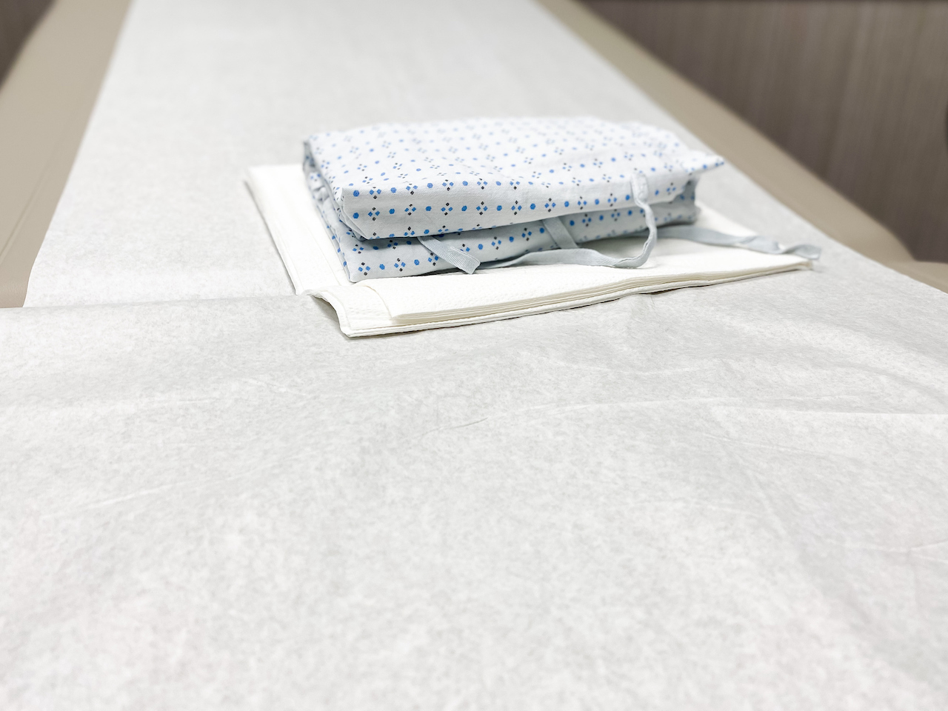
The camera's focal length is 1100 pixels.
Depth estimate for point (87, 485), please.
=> 49.3 cm
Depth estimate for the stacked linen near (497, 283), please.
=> 62.6 cm
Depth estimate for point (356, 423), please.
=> 51.6 cm
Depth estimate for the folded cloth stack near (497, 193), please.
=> 64.4 cm
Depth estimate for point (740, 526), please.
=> 48.4 cm
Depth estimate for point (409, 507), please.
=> 48.8 cm
